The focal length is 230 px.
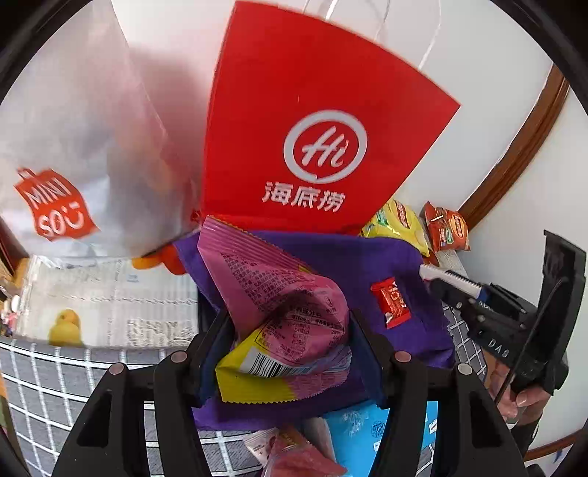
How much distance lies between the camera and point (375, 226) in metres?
0.34

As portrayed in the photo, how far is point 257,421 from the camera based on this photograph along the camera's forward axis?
0.478 feet

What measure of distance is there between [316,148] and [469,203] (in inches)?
23.21

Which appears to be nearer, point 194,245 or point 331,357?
point 331,357

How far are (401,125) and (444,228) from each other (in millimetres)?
380

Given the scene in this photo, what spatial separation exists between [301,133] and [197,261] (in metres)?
0.16

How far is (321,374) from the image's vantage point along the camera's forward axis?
11.6 cm

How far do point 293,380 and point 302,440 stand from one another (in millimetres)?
106

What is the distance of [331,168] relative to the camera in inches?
8.49

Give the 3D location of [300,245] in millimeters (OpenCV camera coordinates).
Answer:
(14, -12, 289)

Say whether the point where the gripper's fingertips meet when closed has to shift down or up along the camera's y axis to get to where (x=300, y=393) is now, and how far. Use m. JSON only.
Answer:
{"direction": "down", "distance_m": 0.040}

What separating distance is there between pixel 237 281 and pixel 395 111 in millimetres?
196

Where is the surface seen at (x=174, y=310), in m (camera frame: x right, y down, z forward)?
(-0.123, 0.059, 0.214)

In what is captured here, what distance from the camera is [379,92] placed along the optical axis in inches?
5.61

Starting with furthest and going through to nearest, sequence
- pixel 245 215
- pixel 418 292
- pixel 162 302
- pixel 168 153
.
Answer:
pixel 418 292 > pixel 245 215 > pixel 162 302 > pixel 168 153

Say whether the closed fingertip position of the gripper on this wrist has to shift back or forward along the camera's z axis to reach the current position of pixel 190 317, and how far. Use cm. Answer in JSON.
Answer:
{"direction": "forward", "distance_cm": 8.5}

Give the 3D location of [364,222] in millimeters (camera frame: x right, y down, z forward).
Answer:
(103, -45, 299)

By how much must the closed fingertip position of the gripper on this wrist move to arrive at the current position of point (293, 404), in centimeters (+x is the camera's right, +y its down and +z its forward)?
(0.4, 9.7, 3.9)

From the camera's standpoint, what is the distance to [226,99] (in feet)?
0.45

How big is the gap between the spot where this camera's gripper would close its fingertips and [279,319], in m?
0.03

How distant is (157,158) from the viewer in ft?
0.57

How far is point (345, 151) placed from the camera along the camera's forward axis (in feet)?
0.65

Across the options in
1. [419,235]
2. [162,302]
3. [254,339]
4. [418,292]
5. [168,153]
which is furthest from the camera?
[419,235]

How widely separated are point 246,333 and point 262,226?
18.3cm

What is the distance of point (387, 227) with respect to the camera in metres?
0.35

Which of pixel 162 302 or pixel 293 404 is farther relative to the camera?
pixel 162 302

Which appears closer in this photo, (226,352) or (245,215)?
(226,352)
